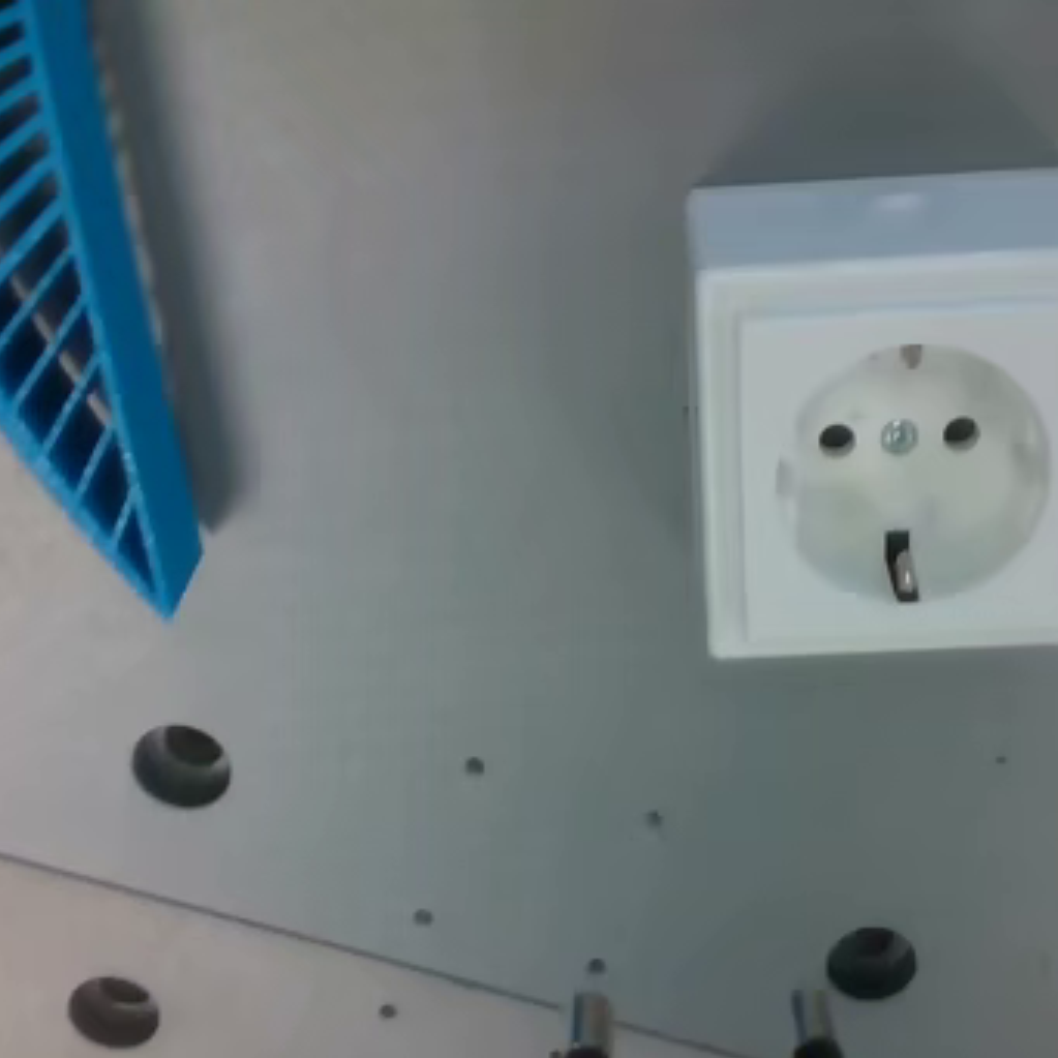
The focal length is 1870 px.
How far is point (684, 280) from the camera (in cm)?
31.1
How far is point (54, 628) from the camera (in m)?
0.343
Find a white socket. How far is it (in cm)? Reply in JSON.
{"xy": [910, 336], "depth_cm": 26.4}
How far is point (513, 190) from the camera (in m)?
0.305
